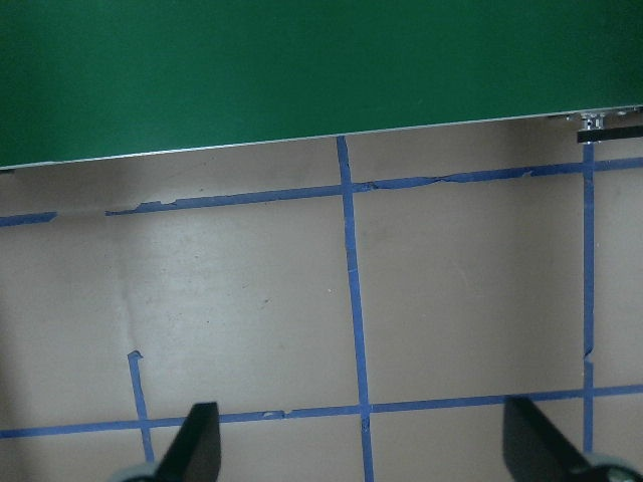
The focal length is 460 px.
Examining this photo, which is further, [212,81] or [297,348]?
[297,348]

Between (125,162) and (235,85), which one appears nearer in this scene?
(235,85)

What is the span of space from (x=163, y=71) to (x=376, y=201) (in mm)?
227

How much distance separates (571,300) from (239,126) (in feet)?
1.228

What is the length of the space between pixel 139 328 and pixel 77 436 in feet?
0.497

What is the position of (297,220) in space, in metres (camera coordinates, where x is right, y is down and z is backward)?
(-0.028, -0.020, -0.475)

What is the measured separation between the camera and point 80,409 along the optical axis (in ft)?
1.703

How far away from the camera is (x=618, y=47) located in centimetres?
36.9

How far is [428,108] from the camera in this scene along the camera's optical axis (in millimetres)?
378

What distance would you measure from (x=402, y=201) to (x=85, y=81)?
0.303 m

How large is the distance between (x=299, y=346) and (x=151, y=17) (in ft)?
1.113

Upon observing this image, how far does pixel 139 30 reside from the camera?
37.6cm

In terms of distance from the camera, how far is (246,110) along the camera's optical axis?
1.264 feet

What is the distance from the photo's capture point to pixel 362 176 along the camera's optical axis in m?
0.466

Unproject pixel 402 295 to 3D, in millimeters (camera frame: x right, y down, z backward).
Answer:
(80, 58, -485)

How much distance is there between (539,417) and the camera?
12.9cm

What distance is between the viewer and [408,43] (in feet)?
1.224

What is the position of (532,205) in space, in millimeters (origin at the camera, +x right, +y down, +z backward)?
(208, -35, -466)

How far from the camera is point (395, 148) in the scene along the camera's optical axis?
18.12 inches

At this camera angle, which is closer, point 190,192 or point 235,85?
point 235,85

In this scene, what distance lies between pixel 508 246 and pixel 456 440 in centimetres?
22.1
